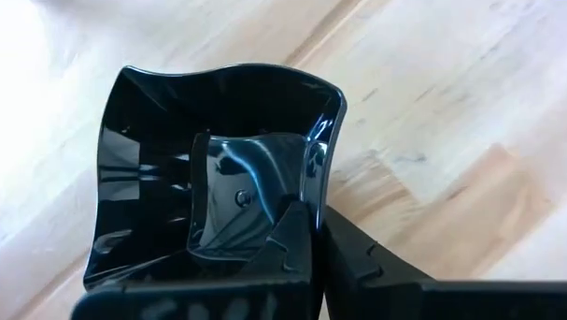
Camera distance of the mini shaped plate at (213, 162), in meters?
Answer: 0.137
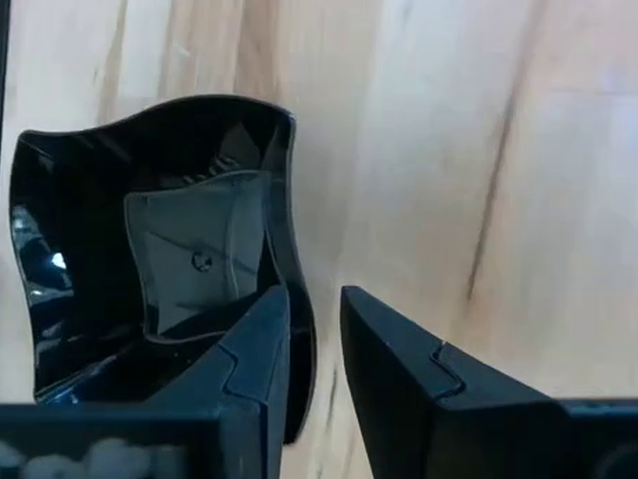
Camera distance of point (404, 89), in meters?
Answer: 0.132
